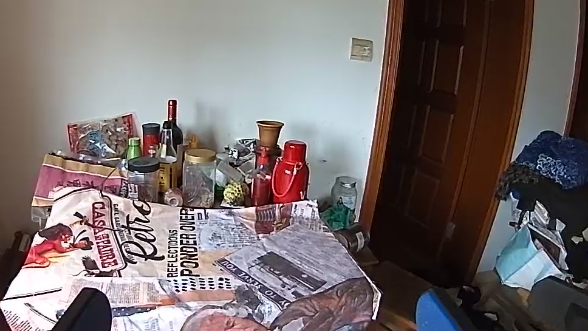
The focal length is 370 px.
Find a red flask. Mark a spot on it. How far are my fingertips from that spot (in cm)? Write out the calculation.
Where the fingertips would meet: at (262, 284), depth ~ 13.1 cm
Red flask: at (291, 175), depth ~ 105.4 cm
Ahead = object depth - fingertip depth = 105.4 - 13.1 = 92.3 cm
Right of the fingertips ~ 8.0 cm
Down from the fingertips ~ -6.8 cm
Distance = sqrt(ahead**2 + right**2 + down**2) = sqrt(92.3**2 + 8.0**2 + (-6.8)**2) = 92.9 cm
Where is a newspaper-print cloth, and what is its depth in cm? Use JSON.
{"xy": [254, 290], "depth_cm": 72.9}
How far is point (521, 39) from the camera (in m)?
1.433
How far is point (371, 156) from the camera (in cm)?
149.6
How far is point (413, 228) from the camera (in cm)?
232.8
